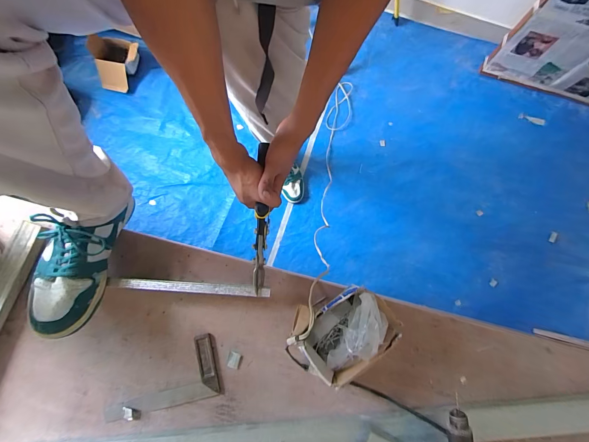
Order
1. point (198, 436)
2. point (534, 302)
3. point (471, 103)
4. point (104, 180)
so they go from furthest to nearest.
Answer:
point (471, 103)
point (534, 302)
point (198, 436)
point (104, 180)

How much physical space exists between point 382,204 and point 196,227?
2.638 ft

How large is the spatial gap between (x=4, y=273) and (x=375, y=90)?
1481mm

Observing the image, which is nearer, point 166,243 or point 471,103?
point 166,243

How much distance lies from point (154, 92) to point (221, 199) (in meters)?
0.602

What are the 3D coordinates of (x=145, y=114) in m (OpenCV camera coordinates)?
(-0.677, -0.484, 1.372)

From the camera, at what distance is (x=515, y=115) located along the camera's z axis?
138.4 centimetres

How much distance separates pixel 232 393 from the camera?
51.9 centimetres

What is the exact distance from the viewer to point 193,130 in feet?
4.354

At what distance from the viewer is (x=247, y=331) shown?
536 millimetres

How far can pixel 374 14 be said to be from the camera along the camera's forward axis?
34.5cm

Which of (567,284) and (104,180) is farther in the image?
(567,284)

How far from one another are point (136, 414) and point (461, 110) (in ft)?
5.325

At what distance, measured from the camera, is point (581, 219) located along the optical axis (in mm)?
1270

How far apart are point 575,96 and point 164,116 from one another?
181.5cm

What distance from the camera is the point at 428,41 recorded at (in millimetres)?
1440

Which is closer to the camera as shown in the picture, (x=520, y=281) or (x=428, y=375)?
(x=428, y=375)

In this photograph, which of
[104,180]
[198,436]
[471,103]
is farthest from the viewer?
[471,103]

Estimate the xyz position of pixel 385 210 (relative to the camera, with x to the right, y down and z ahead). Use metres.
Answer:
(0.386, -0.043, 1.279)

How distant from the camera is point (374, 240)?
4.168 ft

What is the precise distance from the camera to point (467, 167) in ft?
4.480

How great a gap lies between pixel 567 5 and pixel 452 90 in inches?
17.54

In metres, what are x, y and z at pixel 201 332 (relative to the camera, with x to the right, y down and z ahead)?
(-0.166, 0.198, 0.535)
